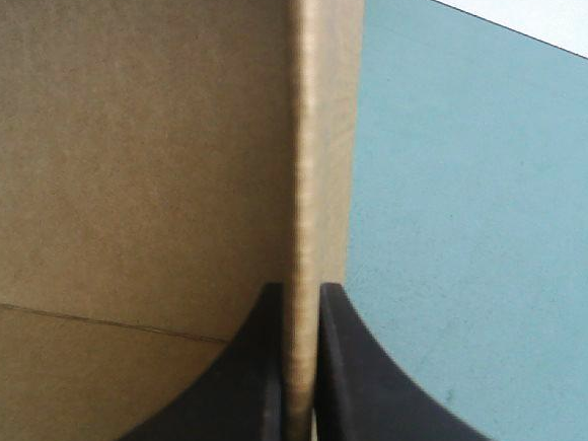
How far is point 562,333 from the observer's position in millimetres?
417

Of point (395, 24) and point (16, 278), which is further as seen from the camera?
point (395, 24)

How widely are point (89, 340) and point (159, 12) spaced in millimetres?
117

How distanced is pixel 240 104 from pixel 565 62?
445mm

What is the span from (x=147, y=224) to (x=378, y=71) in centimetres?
34.9

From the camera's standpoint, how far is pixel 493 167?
0.450 metres

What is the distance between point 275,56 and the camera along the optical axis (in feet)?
0.509

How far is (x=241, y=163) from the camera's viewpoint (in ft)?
0.547

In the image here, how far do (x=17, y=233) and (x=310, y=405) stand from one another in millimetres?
141

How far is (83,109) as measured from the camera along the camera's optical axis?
16.6 centimetres

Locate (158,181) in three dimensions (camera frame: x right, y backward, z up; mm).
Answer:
(-46, -171, 13)

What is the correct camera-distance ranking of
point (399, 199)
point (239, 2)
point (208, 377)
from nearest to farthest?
point (208, 377), point (239, 2), point (399, 199)

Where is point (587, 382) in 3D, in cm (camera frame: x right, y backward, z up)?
(23.3, -40.8, -12.8)

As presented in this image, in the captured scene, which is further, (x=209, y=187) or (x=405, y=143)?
(x=405, y=143)

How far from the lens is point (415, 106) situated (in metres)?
0.460

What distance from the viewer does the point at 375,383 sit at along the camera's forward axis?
0.079 meters

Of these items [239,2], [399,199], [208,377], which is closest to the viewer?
[208,377]

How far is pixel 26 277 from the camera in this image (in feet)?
0.617

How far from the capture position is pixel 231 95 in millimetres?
161

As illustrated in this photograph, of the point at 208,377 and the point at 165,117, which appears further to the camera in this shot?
the point at 165,117

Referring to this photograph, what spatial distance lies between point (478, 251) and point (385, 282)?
85 mm

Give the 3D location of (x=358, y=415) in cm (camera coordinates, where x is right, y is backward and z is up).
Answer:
(0.9, -7.0, -2.6)

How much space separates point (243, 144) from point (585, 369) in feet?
1.242
